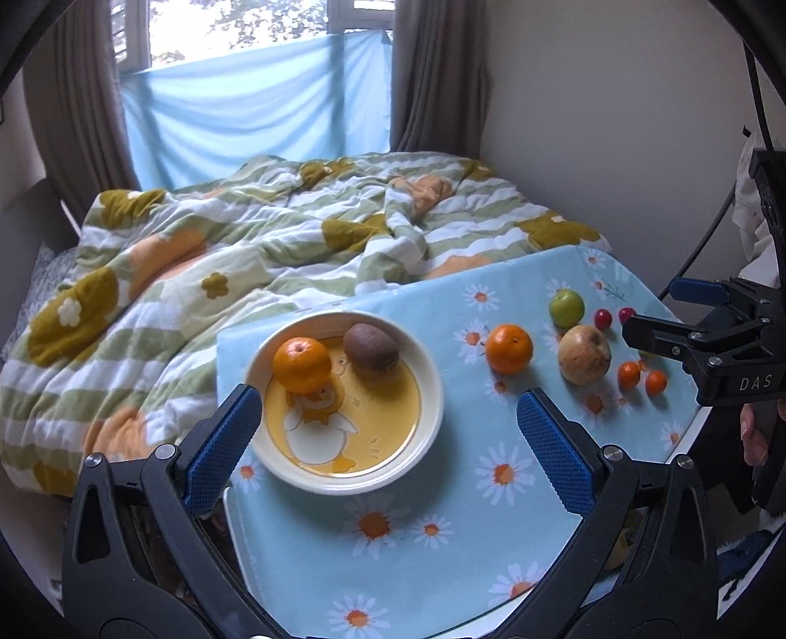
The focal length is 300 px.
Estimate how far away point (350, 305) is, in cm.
39.6
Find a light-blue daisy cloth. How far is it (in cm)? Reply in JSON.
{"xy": [410, 560], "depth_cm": 19.1}
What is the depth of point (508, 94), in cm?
105.4
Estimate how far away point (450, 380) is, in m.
0.325
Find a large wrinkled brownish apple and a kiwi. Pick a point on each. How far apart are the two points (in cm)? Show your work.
Large wrinkled brownish apple: pixel (585, 353), depth ≈ 28.3 cm
Kiwi: pixel (372, 351), depth ≈ 30.1 cm
Offset in the image plane ≈ 23.4 cm
Depth offset = 30.1 − 28.3 = 1.8 cm
Straight-line distance = √(offset in the image plane² + depth offset²) = √(23.4² + 1.8²) = 23.5 cm
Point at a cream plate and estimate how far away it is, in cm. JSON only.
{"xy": [334, 322], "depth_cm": 34.3}
